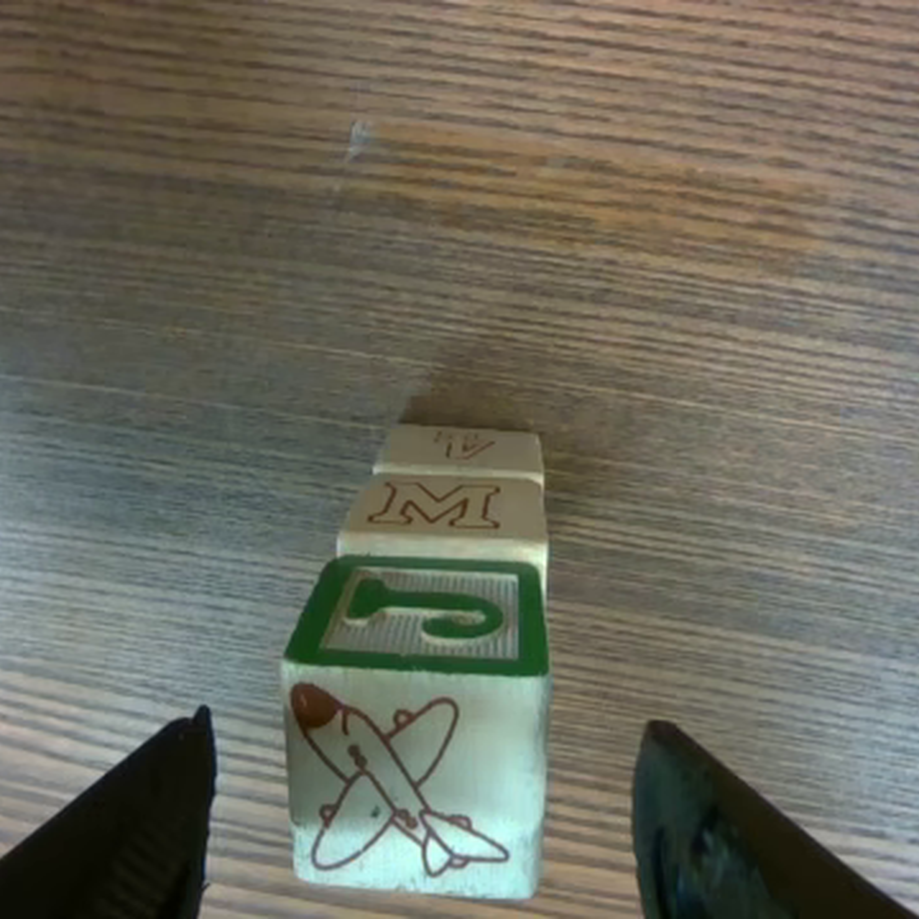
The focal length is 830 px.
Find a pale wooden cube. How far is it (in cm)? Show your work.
Location: (417, 659)
Edge pixels: (287, 721), (545, 732)
Apparent size = sqrt((545 - 287)**2 + (732 - 721)**2) = 258 px
Real size ~ 2.7 cm
Distance = focal length * real size / apparent size = 830 * 2.7 / 258 = 8.7 cm
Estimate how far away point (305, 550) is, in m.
0.185
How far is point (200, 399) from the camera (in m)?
0.177
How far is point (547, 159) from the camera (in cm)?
15.7
